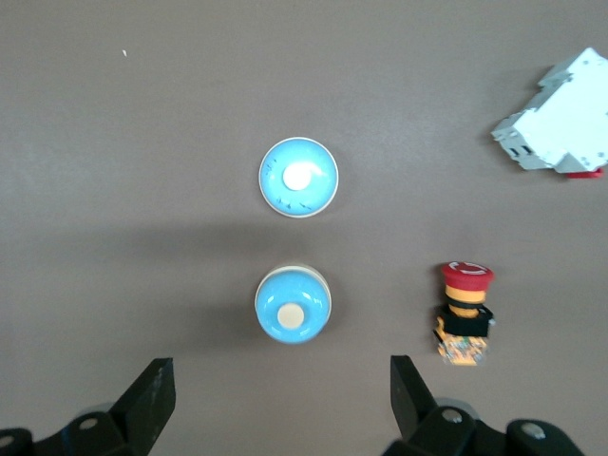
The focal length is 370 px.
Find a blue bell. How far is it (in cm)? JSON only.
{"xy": [292, 305], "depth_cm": 27.8}
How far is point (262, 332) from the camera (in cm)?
31.9
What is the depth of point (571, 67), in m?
0.257
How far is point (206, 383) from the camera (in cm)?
32.5
